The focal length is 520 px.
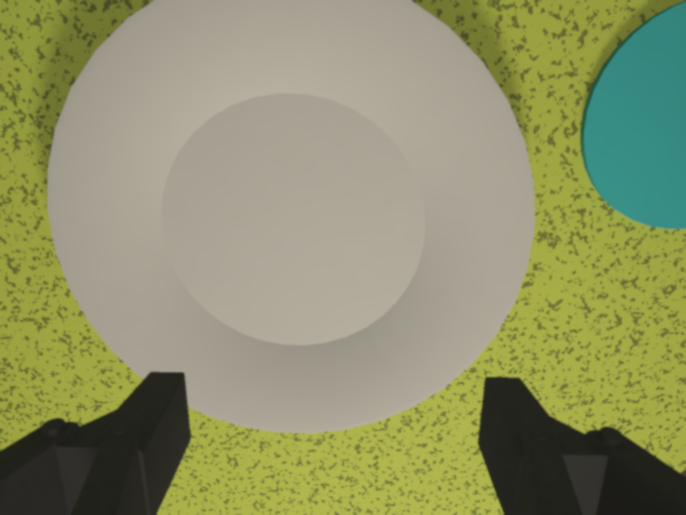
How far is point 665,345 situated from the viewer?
258 millimetres

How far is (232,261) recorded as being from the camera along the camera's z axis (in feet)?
0.794

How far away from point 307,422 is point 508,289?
0.119 metres

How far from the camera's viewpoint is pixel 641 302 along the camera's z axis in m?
0.250

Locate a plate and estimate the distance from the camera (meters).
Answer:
[292, 205], 0.231 meters

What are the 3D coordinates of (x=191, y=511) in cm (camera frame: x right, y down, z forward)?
(-8.9, 14.9, 30.5)

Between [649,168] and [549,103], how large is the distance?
0.052 m

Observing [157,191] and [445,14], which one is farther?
[157,191]

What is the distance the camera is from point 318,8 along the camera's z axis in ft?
0.636

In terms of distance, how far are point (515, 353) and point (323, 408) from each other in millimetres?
101

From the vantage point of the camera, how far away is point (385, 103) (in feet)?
0.693

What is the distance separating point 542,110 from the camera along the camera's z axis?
0.716 ft

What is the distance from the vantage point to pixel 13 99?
221mm

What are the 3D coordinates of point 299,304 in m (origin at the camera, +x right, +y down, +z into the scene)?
(-0.021, 0.023, 0.249)

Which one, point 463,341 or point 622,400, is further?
point 622,400

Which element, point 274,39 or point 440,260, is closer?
point 274,39

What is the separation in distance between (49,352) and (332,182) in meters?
0.172

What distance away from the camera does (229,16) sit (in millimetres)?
196
